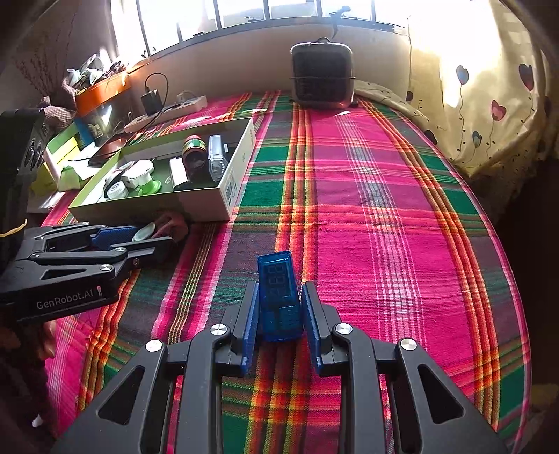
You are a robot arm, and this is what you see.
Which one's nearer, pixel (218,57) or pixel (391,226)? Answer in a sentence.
Pixel (391,226) is in front.
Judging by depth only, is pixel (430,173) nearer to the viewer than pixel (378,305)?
No
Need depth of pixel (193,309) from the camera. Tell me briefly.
Depth: 12.9 cm.
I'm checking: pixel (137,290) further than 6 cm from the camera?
Yes
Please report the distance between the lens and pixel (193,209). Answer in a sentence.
That's 16.8 cm.
